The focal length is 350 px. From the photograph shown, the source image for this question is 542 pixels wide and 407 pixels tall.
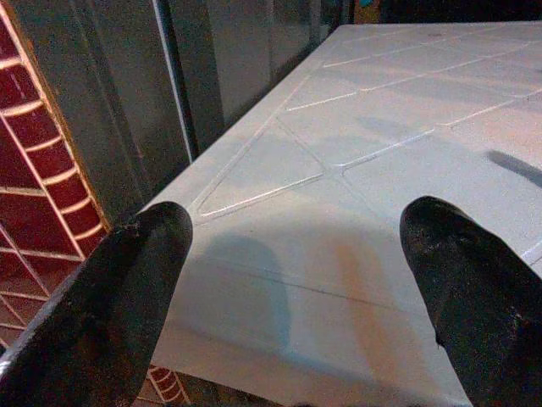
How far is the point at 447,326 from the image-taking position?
0.248 ft

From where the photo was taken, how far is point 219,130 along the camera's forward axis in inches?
11.86

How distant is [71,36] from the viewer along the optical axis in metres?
0.176

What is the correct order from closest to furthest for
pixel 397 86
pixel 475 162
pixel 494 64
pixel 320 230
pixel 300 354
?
pixel 300 354 → pixel 320 230 → pixel 475 162 → pixel 397 86 → pixel 494 64

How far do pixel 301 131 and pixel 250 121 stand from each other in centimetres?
4.6

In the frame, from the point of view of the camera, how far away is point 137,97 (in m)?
0.230

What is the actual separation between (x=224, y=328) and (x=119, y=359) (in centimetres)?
6.3

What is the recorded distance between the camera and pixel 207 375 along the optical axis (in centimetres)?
13.6

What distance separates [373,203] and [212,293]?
0.095m

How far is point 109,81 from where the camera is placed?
204 mm

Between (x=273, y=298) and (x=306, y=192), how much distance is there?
7.4cm

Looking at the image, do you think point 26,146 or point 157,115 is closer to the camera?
point 26,146

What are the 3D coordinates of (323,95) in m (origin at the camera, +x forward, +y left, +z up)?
(0.331, -0.050, 0.106)

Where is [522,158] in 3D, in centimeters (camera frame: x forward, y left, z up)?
(21.7, -16.0, 3.0)

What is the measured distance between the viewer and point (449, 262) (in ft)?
0.250

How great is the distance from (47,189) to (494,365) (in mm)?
204

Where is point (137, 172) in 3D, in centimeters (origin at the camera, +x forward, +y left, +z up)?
(23.7, 9.2, 2.3)

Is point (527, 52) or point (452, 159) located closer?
point (452, 159)

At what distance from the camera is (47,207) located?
191 millimetres

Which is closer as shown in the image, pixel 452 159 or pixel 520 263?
pixel 520 263

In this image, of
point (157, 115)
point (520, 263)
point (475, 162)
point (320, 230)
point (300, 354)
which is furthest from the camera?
point (157, 115)

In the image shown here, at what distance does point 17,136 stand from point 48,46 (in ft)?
0.151

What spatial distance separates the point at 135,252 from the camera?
2.81 inches
